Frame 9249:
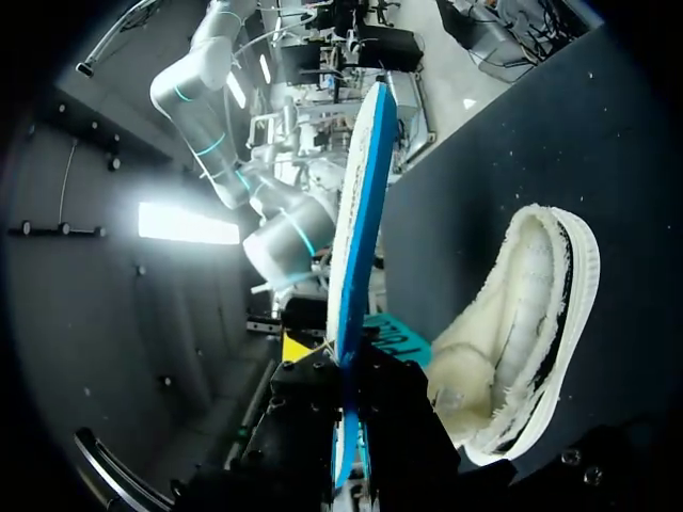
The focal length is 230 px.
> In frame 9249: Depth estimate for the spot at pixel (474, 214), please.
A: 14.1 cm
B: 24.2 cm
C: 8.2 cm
B
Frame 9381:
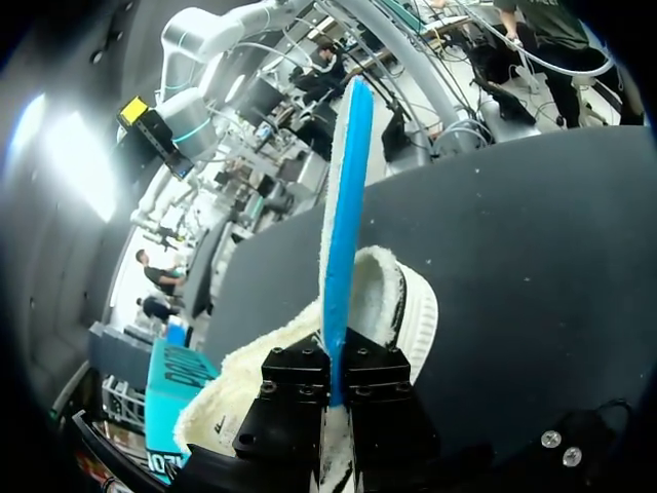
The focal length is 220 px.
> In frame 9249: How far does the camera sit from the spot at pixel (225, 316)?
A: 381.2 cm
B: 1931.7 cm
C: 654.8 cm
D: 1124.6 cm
A
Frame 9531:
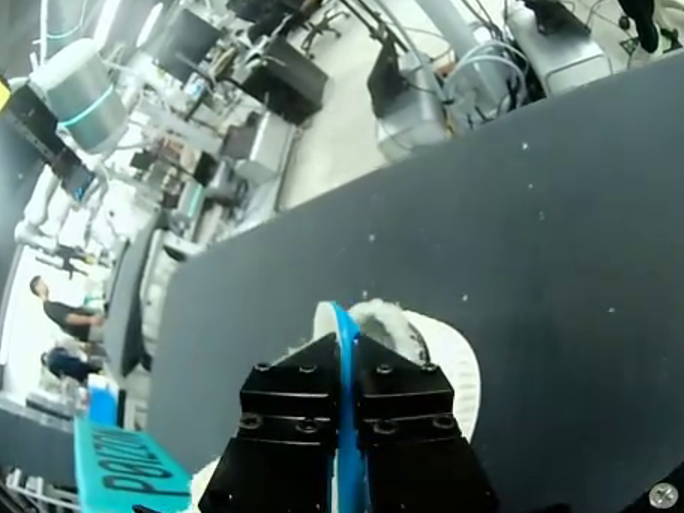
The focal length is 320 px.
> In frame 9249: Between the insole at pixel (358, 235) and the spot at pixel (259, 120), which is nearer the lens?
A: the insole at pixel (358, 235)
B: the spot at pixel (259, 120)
A
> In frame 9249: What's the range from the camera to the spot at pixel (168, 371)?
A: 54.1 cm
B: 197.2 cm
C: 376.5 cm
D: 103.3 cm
B
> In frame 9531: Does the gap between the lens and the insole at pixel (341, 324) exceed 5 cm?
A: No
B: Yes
B
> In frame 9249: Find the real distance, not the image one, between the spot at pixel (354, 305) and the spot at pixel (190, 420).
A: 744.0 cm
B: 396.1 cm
B
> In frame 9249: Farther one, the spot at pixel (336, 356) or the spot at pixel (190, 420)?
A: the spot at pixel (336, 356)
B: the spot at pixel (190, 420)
B
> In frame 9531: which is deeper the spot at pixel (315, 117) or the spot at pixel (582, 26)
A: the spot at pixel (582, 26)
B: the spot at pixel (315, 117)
B
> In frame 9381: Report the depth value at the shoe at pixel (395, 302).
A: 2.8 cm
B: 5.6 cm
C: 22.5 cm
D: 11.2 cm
D
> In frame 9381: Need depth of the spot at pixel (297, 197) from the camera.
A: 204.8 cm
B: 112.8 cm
A
